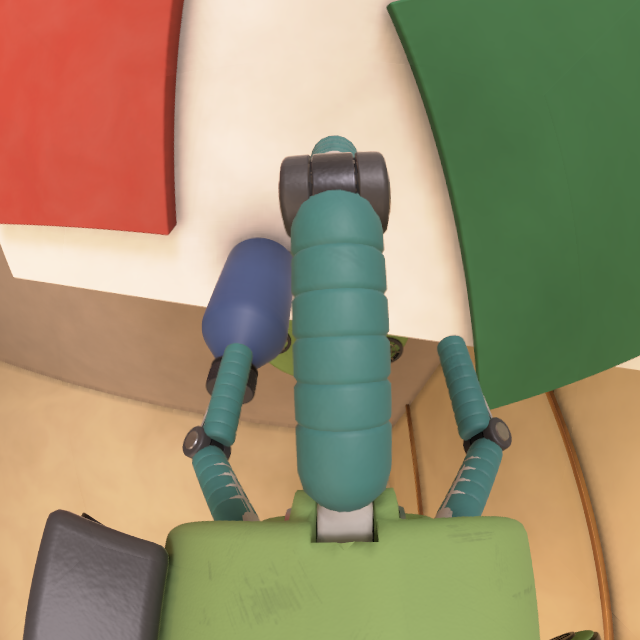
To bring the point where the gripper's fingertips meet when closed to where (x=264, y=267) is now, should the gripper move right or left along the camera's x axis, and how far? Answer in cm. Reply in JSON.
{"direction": "left", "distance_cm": 4.6}

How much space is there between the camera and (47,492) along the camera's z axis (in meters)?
1.257

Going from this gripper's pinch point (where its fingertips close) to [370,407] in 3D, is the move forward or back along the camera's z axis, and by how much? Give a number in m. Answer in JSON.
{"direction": "back", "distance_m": 0.092}

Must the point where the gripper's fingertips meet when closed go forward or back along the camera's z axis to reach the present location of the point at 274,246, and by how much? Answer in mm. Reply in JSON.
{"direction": "forward", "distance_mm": 104}

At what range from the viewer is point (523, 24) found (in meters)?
0.110

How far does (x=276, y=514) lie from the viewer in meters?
1.552

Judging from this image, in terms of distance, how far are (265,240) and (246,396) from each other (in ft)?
0.385

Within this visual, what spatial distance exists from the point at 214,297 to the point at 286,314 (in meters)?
0.047

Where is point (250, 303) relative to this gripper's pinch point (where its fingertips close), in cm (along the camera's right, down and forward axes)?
(-4.9, -0.1, 5.6)

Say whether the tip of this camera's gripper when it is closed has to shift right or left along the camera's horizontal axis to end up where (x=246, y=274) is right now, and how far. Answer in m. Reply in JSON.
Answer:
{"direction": "left", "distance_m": 0.056}

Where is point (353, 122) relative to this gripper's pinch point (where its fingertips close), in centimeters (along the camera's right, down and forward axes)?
(1.2, -11.5, 4.9)

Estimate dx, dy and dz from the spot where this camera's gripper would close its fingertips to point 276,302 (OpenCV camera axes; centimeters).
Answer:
(-3.6, -0.2, 6.9)

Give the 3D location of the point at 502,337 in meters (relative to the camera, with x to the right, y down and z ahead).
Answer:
(0.179, 0.017, 0.291)

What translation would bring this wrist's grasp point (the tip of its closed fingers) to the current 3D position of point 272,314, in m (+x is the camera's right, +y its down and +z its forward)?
(-0.037, 0.005, 0.061)

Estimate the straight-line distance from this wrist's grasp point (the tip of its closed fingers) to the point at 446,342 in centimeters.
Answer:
5.2

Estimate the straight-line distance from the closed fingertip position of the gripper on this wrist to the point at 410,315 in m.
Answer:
0.178

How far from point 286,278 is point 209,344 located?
0.229ft

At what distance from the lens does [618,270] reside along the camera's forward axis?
22.4cm

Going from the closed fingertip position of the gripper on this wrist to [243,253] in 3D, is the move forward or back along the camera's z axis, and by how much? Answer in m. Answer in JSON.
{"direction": "forward", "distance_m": 0.092}

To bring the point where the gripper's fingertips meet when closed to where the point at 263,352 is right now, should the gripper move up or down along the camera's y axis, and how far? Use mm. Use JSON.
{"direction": "down", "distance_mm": 27}
